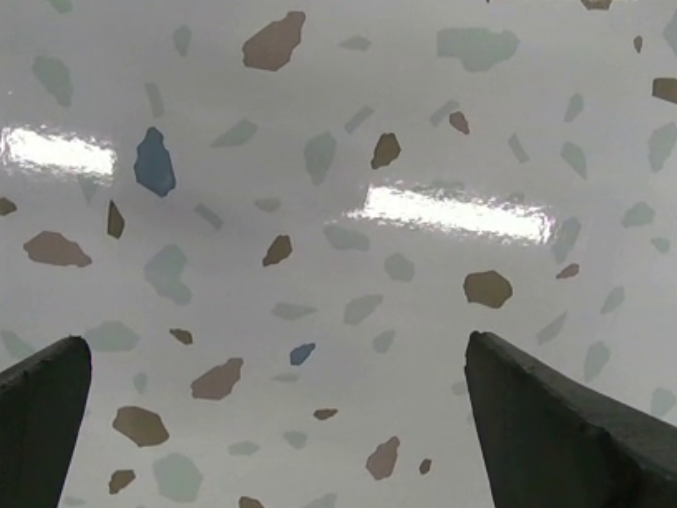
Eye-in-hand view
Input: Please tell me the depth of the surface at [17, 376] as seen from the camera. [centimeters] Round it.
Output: 11
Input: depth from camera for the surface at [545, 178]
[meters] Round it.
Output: 0.22
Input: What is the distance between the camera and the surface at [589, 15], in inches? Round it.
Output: 8
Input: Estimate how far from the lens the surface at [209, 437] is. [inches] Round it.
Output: 10
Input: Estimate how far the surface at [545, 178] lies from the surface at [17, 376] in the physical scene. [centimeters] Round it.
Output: 17
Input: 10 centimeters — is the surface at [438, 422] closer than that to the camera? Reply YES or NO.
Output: NO
